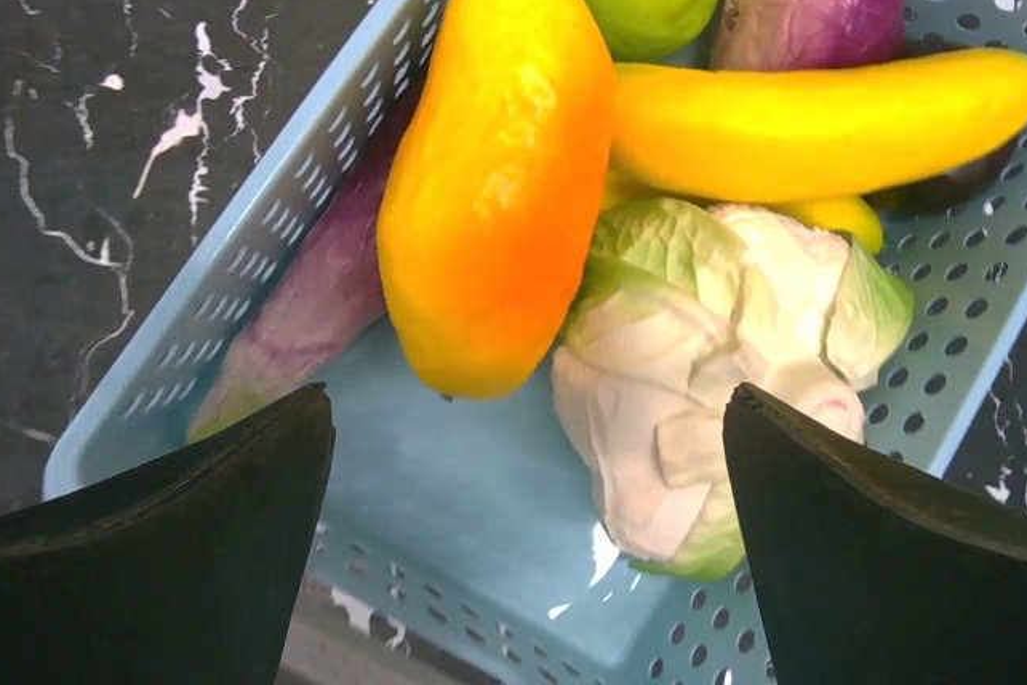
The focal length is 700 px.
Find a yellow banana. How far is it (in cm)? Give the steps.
Location: (816, 116)
Endpoints: (831, 69), (837, 197)
Span in pixels = √((837 - 831)² + (197 - 69)²) = 128 px
Actual span ≈ 3.7 cm
Distance from the camera = focal length · actual span / span in pixels = 700 · 3.7 / 128 = 20.2 cm
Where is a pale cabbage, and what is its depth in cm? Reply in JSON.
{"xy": [704, 351], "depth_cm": 19.4}
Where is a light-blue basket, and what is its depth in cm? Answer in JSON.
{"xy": [496, 511], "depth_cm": 26.3}
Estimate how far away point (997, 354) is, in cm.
21.8
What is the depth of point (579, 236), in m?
0.189
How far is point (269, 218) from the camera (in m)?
0.180
